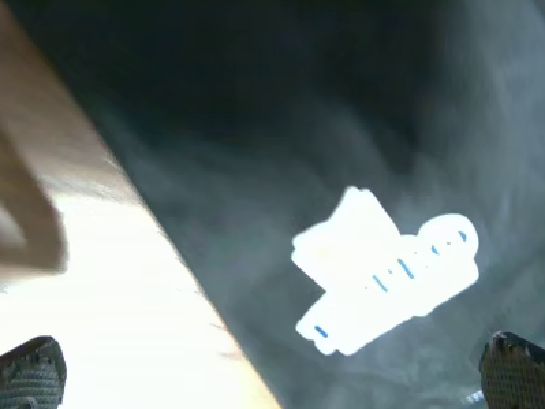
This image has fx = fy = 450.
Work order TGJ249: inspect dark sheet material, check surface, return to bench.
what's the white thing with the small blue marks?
It looks like a white airplane-shaped design on the dark material.
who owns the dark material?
can't tell from the photo
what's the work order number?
TGJ249
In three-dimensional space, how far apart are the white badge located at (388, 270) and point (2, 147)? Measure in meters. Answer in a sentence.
Going straight from the white badge located at (388, 270) to point (2, 147) covers 0.119 m.
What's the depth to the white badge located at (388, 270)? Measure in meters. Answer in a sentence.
The camera sees the white badge located at (388, 270) at a depth of 0.152 m.
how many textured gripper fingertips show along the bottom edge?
two
